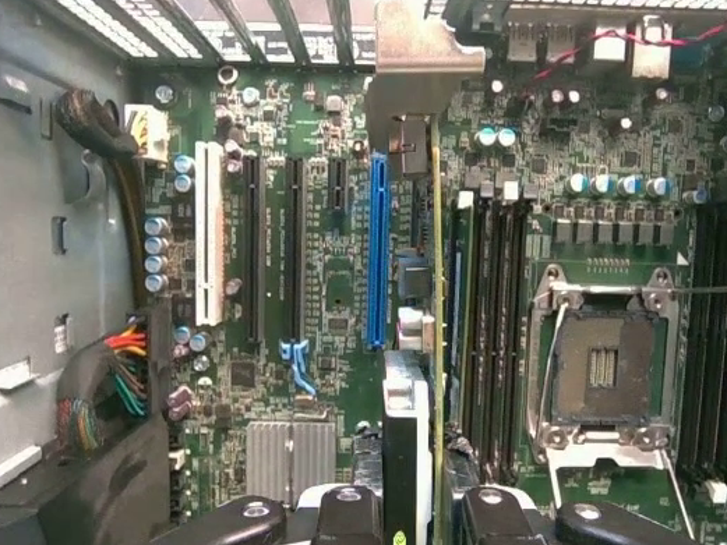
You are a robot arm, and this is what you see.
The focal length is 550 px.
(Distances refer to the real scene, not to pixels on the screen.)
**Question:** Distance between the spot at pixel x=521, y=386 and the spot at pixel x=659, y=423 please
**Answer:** ~76 millimeters

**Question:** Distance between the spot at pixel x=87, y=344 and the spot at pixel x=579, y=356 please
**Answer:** ~230 millimeters

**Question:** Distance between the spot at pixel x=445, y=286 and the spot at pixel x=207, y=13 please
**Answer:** ~157 millimeters

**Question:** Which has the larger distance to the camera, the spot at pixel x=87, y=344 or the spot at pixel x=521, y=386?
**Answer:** The spot at pixel x=521, y=386

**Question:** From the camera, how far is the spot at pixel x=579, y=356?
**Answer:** ~273 millimeters

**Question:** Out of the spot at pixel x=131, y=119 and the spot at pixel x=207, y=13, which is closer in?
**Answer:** The spot at pixel x=207, y=13

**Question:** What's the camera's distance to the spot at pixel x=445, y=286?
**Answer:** ~271 millimeters

